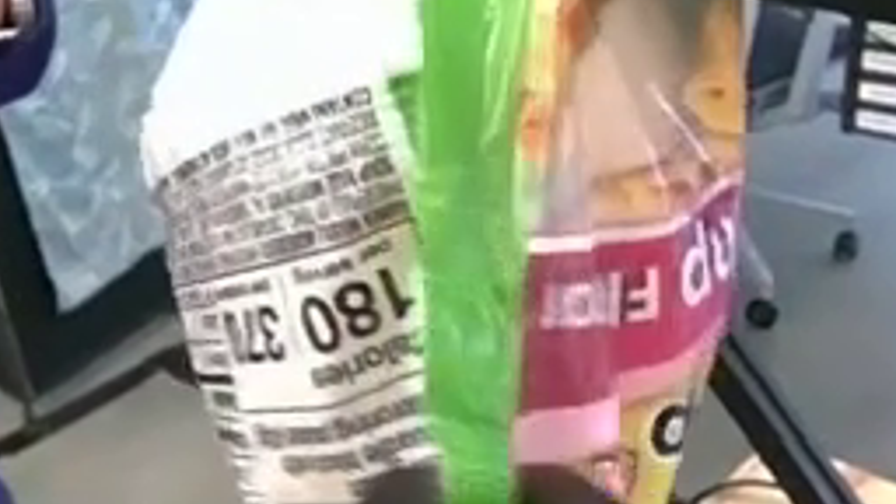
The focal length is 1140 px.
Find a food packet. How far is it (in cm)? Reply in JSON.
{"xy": [446, 134], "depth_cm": 9.5}
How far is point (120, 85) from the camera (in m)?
2.497
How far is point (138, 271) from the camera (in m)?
2.655
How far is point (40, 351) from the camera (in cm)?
242.1
